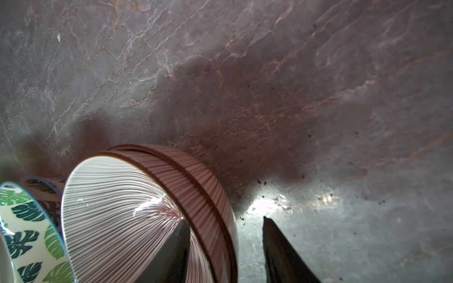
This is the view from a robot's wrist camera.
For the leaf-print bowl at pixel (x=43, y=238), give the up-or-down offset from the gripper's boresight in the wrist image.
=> 8.0 centimeters down
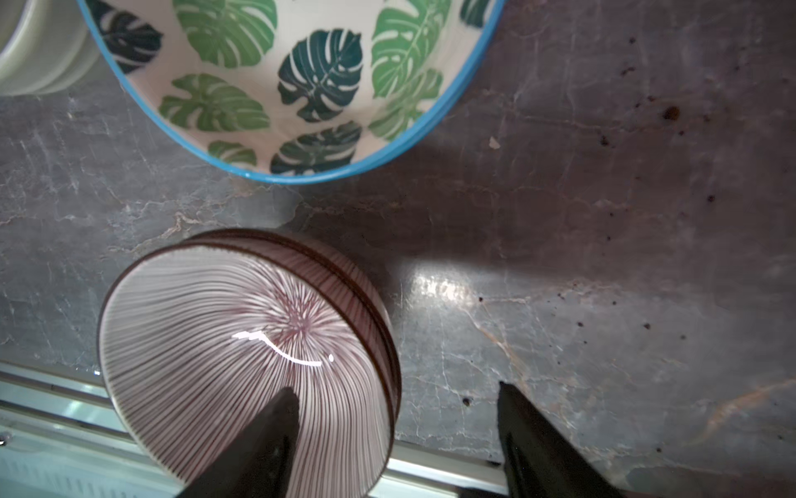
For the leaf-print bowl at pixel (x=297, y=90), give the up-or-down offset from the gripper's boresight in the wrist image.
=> 8.9 centimeters up
